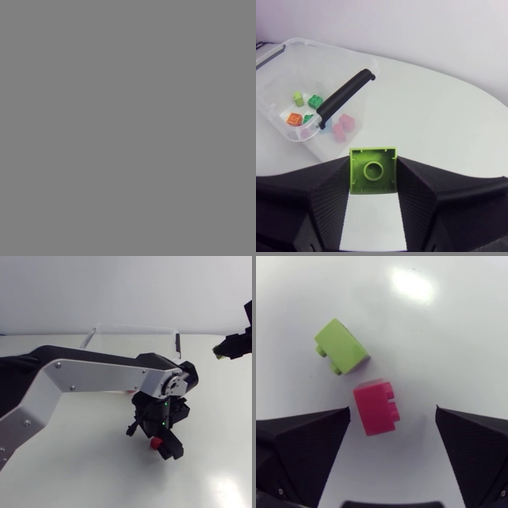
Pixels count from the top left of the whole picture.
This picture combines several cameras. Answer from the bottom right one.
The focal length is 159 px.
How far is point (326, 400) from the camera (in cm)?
12.3
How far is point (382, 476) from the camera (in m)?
0.13
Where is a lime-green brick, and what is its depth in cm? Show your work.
Location: (341, 347)
Edge pixels: (328, 358), (353, 336)
Apparent size = sqrt((353 - 328)**2 + (358 - 336)**2) = 33 px
Physical size ~ 2.0 cm
Distance = focal length * physical size / apparent size = 159 * 2.0 / 33 = 9.6 cm
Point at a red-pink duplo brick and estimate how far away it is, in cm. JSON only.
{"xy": [376, 407], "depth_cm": 9.5}
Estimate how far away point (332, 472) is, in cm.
12.7
